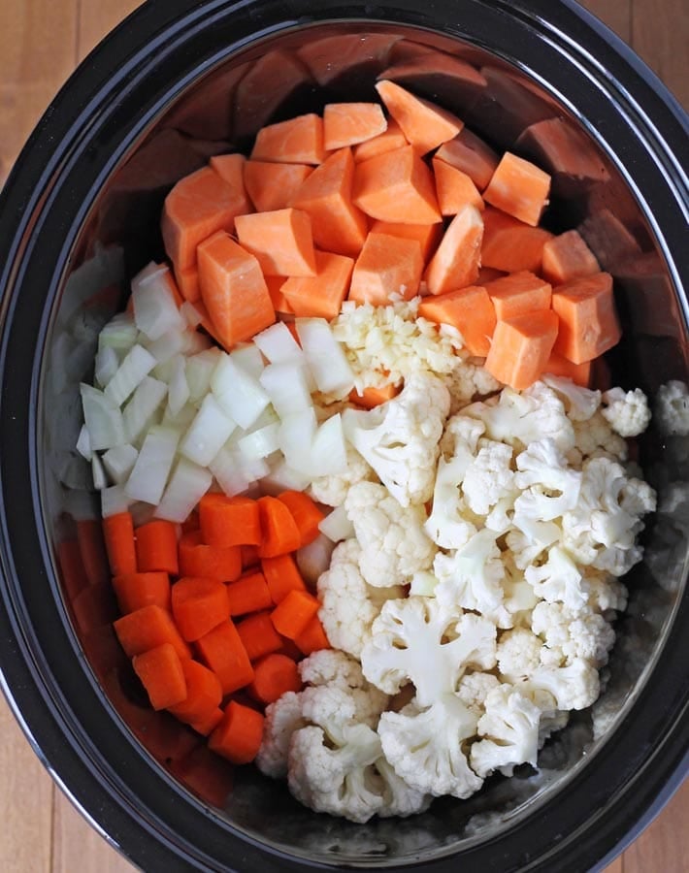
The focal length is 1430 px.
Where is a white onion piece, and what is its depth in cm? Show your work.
Location: (152, 465)
Edges: (140, 500), (167, 428)
Size in the image = √((167 - 140)² + (500 - 428)²) = 77 px
Physical size ≈ 2.7 cm
Distance = focal length × physical size / size in the image = 1430 × 2.7 / 77 = 50.1 cm
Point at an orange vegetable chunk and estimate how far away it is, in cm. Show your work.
Location: (418, 117)
Edges: (376, 84), (450, 139)
Size in the image = √((450 - 376)² + (139 - 84)²) = 92 px
Physical size ≈ 3.3 cm
Distance = focal length × physical size / size in the image = 1430 × 3.3 / 92 = 51.3 cm
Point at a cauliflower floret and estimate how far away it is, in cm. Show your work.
Location: (403, 436)
Edges: (393, 496), (415, 372)
Size in the image = √((415 - 393)² + (496 - 372)²) = 126 px
Physical size ≈ 4.3 cm
Distance = focal length × physical size / size in the image = 1430 × 4.3 / 126 = 48.8 cm
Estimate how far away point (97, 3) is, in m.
0.56
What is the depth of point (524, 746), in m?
0.47
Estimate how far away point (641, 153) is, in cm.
46.7
